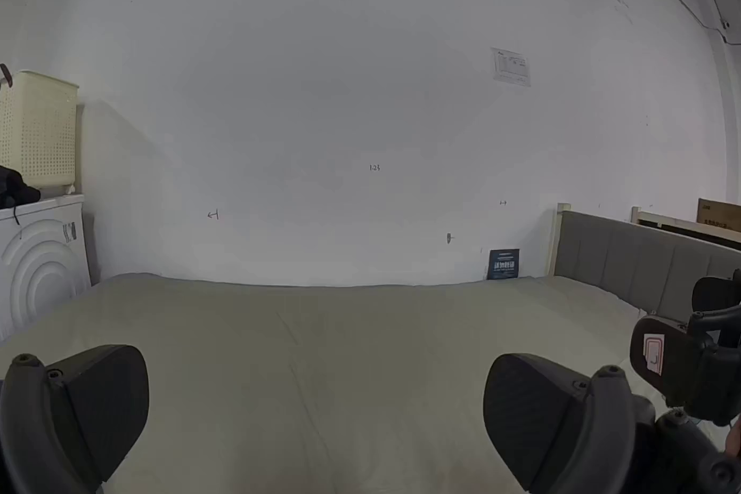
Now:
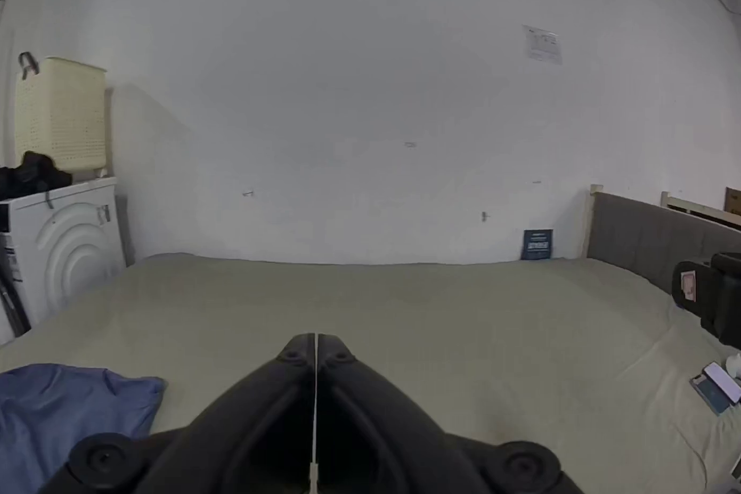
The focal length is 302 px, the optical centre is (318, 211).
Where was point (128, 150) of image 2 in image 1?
[96, 167]
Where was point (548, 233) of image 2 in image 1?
[515, 253]
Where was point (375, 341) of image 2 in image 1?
[331, 365]
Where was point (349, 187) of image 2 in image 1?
[313, 209]
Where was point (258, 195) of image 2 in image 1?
[222, 217]
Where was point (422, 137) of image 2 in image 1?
[386, 160]
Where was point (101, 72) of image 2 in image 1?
[73, 88]
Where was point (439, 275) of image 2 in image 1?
[403, 297]
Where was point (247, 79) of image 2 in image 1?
[214, 100]
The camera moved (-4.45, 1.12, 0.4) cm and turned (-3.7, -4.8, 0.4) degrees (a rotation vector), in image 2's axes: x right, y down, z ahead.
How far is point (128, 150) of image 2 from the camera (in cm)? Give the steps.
Same point in image 1: (96, 167)
Lens distortion: too large to triangulate
Depth: about 119.5 cm
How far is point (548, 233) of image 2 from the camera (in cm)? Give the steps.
Same point in image 1: (515, 253)
Lens distortion: too large to triangulate
Depth: about 113.4 cm
